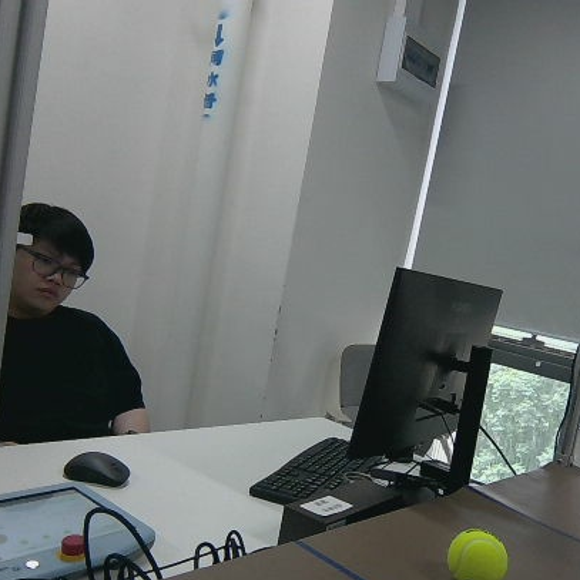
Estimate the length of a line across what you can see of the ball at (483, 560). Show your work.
Actual size ≈ 6.8 cm
Edges: (448, 560), (508, 560)
Size in the image = 508 - 448 = 60 px
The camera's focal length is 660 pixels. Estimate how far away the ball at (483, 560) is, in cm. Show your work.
Depth = focal length * actual size / size in the image = 660 * 6.8 / 60 = 74.8 cm
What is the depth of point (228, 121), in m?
2.46
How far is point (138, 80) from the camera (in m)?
2.38
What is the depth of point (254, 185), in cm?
241.5
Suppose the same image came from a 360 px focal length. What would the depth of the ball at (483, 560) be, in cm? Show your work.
Depth = focal length * actual size / size in the image = 360 * 6.8 / 60 = 40.8 cm
